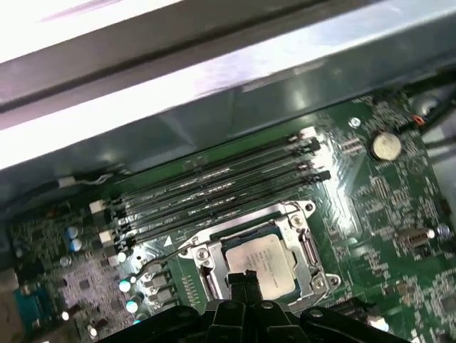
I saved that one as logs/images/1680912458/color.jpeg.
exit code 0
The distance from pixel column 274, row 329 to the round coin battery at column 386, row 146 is 160 mm.
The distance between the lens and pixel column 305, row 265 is 195 mm.
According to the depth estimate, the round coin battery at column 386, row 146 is 198 mm from the camera.
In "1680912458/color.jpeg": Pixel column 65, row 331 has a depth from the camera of 189 mm.
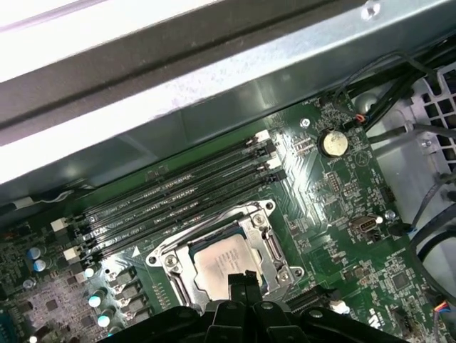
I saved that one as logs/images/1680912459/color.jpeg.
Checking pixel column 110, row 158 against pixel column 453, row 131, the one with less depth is pixel column 110, row 158.
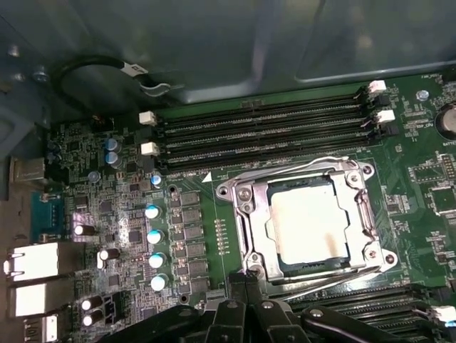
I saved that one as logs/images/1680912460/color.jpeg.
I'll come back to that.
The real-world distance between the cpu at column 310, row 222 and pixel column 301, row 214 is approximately 7 mm.
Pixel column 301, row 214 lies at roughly 169 mm from the camera.
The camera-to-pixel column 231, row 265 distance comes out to 170 mm.
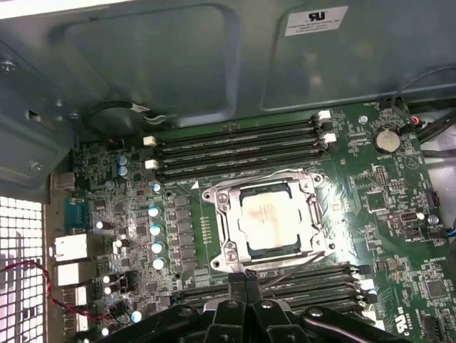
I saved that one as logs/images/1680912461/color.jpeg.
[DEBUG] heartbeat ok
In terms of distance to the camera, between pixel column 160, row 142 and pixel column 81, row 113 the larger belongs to pixel column 160, row 142.
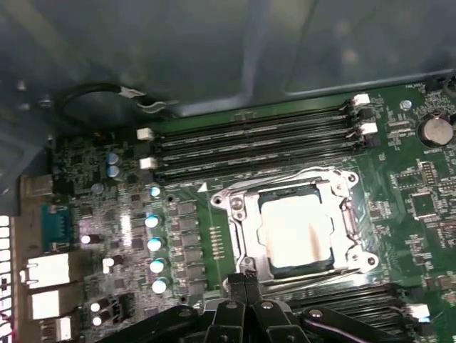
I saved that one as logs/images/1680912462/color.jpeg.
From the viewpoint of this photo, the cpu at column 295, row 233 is 183 mm away.
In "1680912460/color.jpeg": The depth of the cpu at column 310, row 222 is 168 mm.
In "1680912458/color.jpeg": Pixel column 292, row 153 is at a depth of 199 mm.
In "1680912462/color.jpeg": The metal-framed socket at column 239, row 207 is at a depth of 188 mm.
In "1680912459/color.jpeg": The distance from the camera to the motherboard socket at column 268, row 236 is 208 mm.
